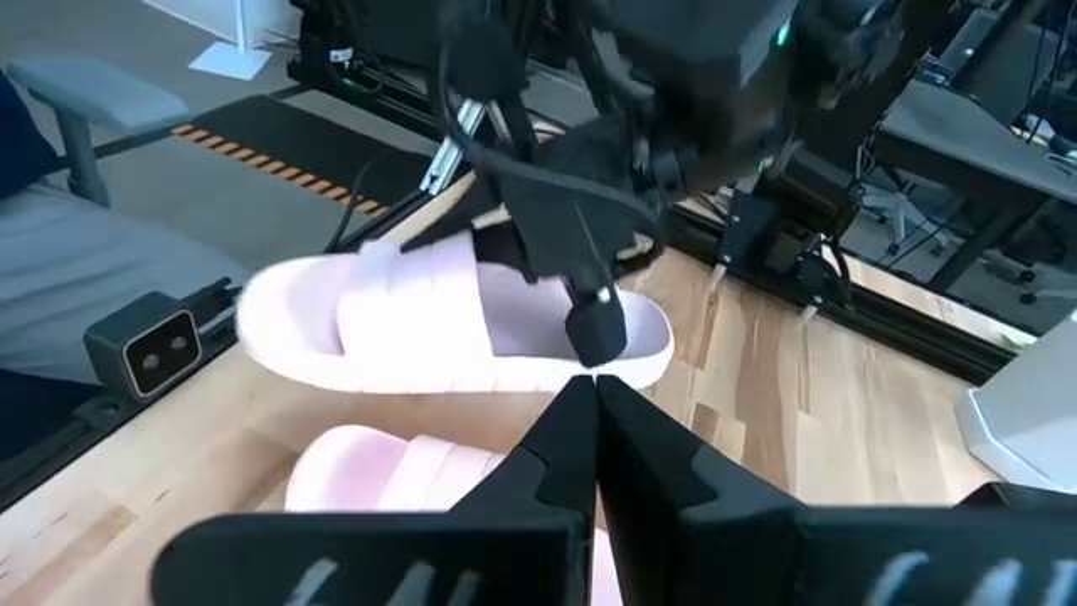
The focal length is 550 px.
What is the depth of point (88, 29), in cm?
245.9
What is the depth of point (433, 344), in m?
0.27
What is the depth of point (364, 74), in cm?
71.1
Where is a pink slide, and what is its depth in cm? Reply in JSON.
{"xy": [379, 320], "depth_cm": 27.6}
